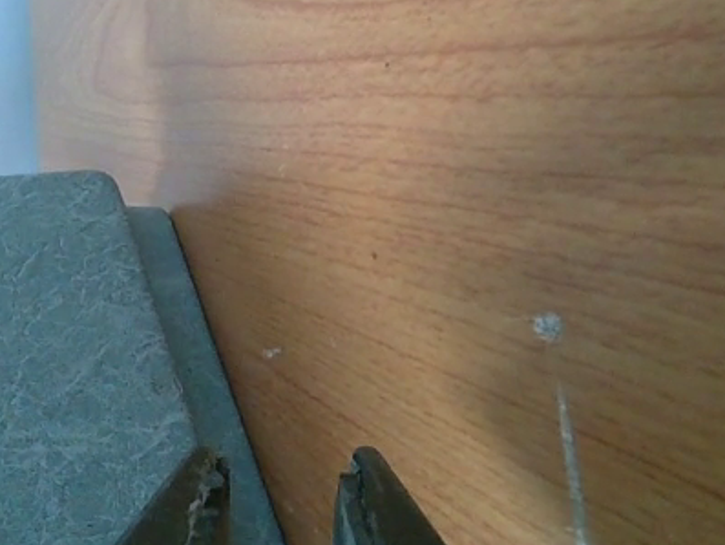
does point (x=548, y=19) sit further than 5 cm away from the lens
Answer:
yes
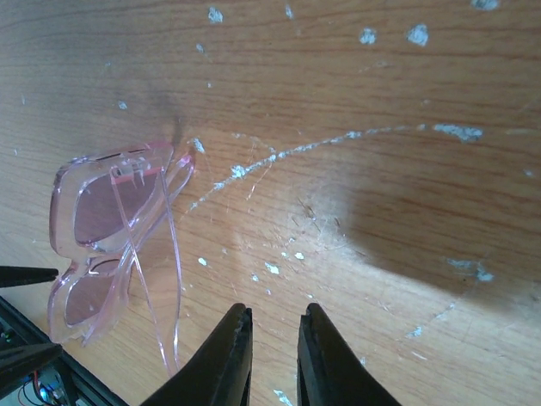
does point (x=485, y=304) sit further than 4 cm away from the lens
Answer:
yes
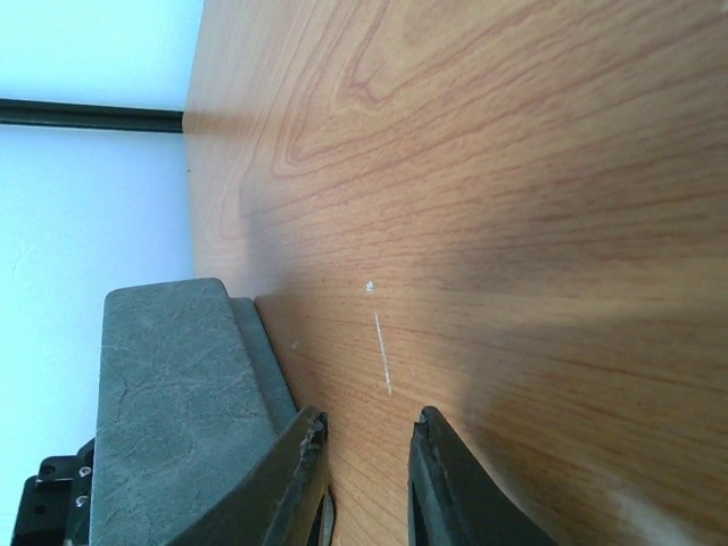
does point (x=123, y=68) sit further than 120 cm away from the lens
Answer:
no
